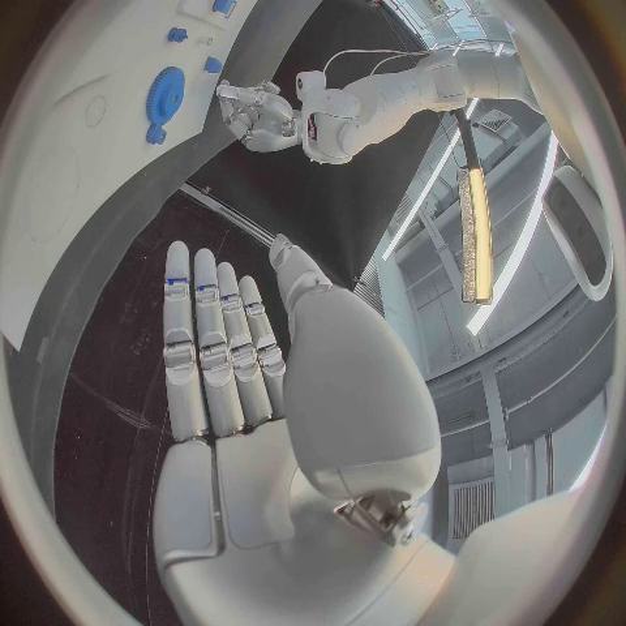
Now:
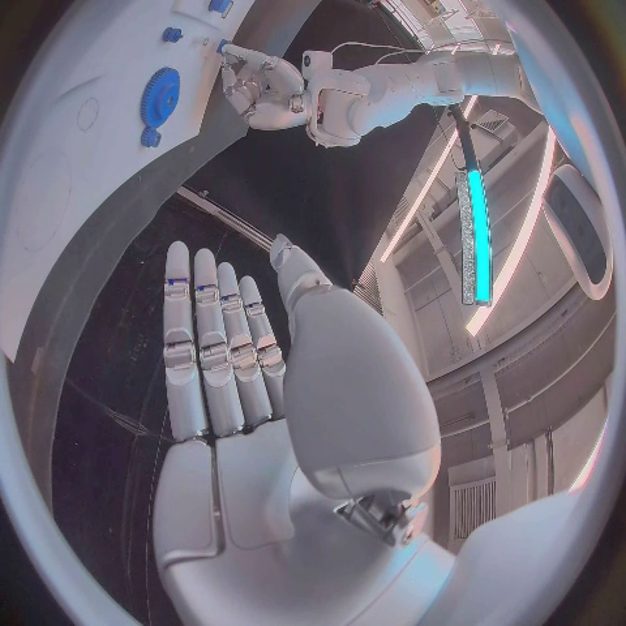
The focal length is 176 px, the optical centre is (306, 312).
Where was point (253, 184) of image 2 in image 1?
[256, 181]
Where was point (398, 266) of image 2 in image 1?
[400, 264]
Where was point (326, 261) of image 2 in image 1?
[328, 258]
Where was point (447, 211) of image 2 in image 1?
[450, 210]
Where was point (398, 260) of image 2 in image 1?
[400, 258]
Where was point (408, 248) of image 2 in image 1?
[410, 246]
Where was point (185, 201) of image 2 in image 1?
[188, 197]
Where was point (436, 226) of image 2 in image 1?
[438, 224]
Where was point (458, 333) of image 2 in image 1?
[459, 332]
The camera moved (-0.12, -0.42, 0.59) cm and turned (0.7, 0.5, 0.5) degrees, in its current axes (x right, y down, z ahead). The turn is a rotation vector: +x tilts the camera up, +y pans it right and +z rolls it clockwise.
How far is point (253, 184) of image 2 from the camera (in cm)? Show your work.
Same point in image 1: (256, 181)
Lens distortion: too large to triangulate
Depth by eye ≈ 81.0 cm
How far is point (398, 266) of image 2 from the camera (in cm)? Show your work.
Same point in image 1: (400, 264)
Lens distortion: too large to triangulate
Depth by eye ≈ 285.4 cm
